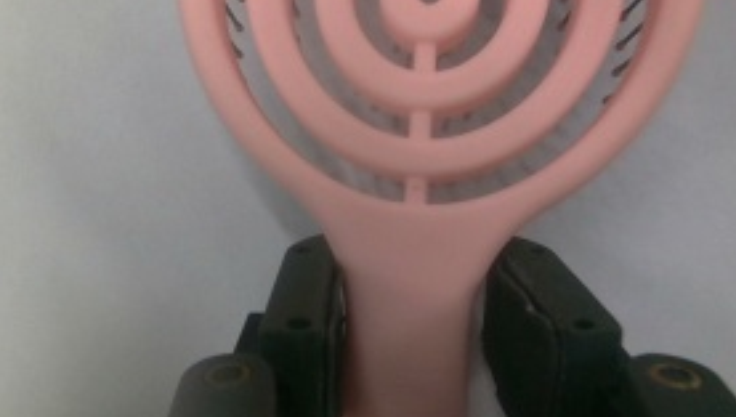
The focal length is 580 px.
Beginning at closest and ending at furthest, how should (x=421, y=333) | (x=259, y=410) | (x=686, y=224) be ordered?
(x=259, y=410), (x=421, y=333), (x=686, y=224)

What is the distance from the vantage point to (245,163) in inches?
4.68

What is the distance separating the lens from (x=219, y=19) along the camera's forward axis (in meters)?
0.08

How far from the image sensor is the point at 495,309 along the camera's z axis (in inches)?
3.36

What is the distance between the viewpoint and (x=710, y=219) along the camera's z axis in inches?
4.18

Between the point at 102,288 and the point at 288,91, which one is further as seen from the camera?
the point at 102,288

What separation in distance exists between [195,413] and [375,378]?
30 millimetres

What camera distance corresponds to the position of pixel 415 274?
8.0cm

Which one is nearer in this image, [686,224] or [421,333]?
[421,333]

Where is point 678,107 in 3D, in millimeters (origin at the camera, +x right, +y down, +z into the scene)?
(58, -19, 109)

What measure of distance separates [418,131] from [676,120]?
2.37 inches

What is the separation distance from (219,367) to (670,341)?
0.08m

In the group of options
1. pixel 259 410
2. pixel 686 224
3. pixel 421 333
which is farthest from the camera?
pixel 686 224

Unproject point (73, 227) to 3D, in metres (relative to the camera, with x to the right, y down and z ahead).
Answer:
(-0.063, 0.004, 0.123)

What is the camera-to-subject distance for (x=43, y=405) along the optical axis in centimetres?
12.0

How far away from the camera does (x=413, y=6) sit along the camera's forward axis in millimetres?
78

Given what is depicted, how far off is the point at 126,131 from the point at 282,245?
0.04 m

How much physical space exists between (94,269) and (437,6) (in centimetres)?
8.9

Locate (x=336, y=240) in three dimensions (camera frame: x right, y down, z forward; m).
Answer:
(-0.005, 0.005, 0.082)

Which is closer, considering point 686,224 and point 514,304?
point 514,304

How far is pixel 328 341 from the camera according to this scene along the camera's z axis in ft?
0.23

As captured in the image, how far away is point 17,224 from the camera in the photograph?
12.5 centimetres

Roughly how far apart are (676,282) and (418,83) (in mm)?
65
